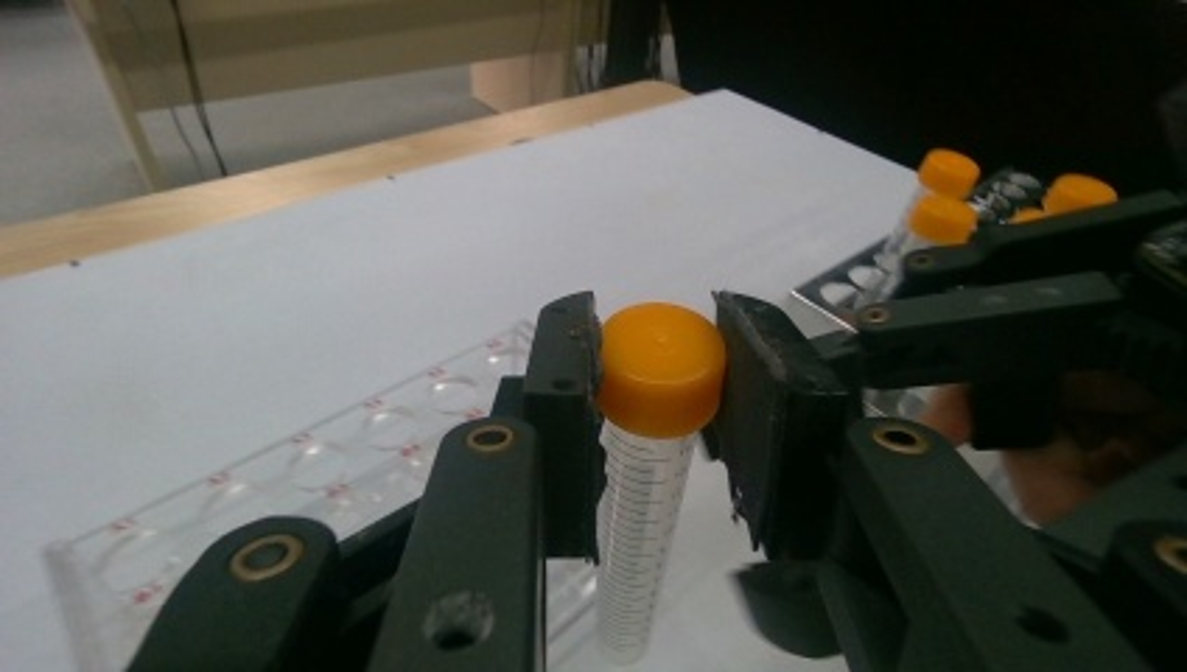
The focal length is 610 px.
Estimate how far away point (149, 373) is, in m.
0.29
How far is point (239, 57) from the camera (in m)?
1.34
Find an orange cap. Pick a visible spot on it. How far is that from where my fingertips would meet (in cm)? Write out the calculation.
Where the fingertips would meet: at (647, 346), depth ≈ 11.2 cm
Orange cap: at (662, 368), depth ≈ 9.3 cm
Ahead = object depth − fingertip depth = 9.3 − 11.2 = -1.9 cm
Right of the fingertips ≈ 0.1 cm
Down from the fingertips ≈ 0.3 cm
Total distance = √(ahead² + right² + down²) = √((-1.9)² + 0.1² + 0.3²) = 1.9 cm
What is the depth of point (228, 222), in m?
0.40
